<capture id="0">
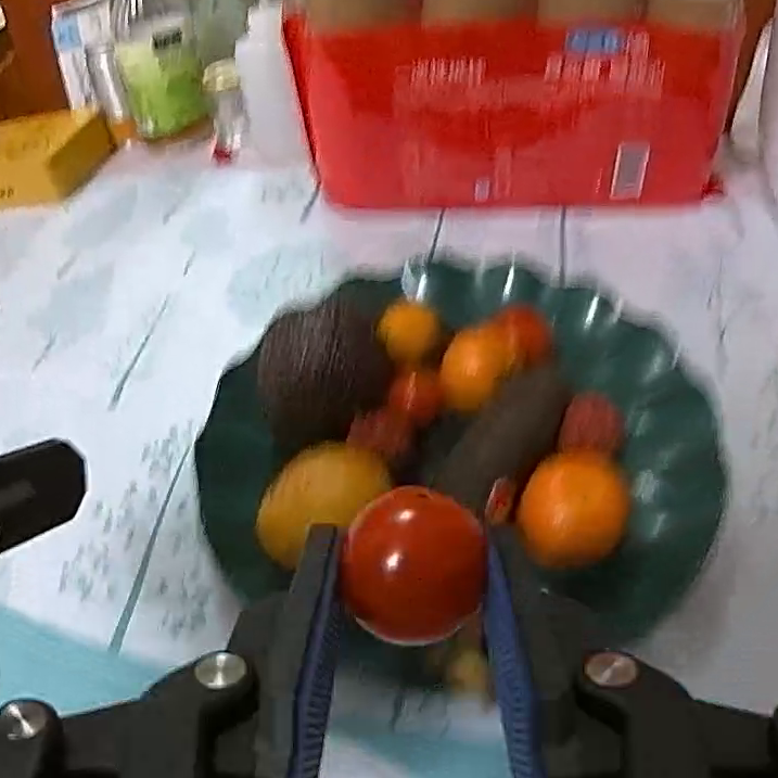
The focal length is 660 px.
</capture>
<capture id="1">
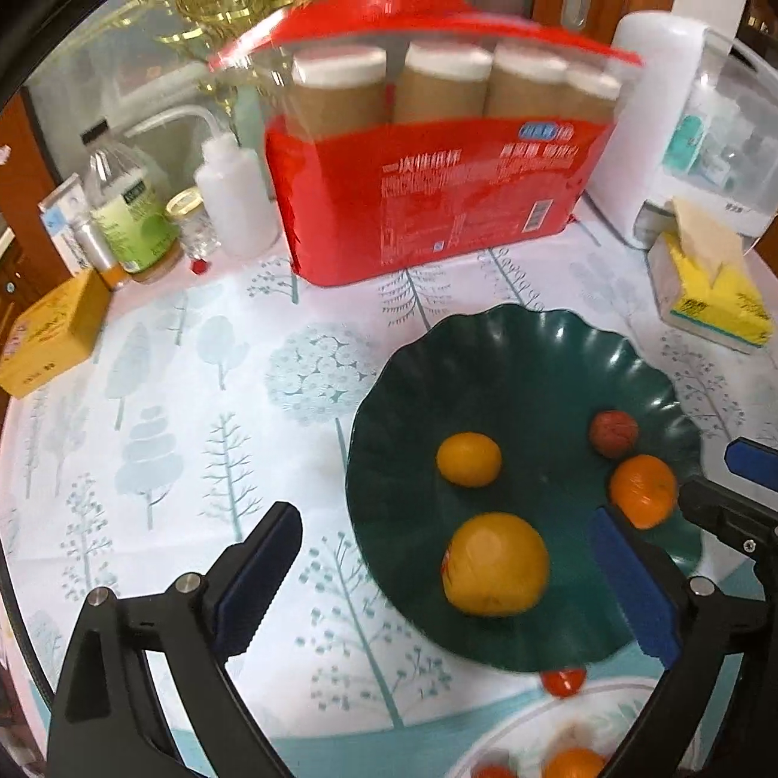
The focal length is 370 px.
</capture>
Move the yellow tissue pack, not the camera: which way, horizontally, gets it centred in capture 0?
Right.
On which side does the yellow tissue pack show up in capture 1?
Right.
